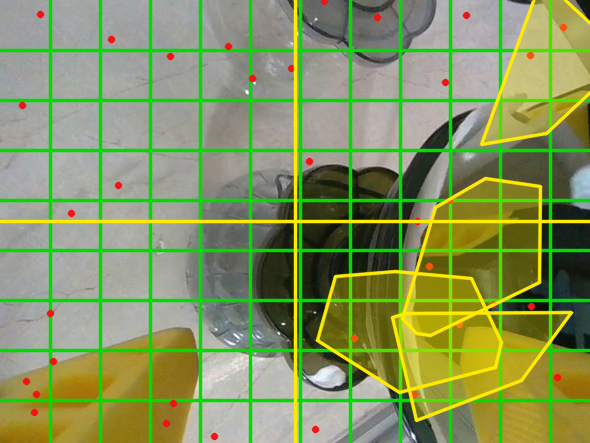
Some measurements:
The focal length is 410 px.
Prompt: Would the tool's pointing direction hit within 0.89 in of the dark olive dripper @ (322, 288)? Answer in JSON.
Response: {"result": false}

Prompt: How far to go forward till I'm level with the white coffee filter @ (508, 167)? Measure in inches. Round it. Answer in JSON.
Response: {"result_in": 2}

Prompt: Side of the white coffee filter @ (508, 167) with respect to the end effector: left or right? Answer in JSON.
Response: {"result": "right"}

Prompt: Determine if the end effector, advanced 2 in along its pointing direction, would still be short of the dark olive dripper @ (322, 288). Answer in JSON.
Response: {"result": true}

